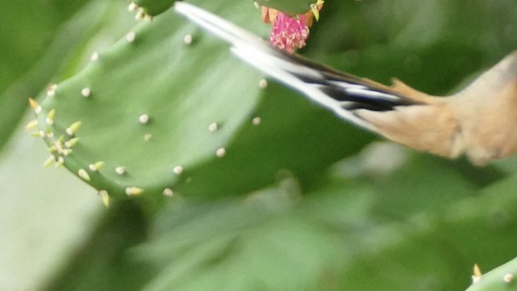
The pale green cactus segment seen at 152,101 sits 446 mm from the camera.
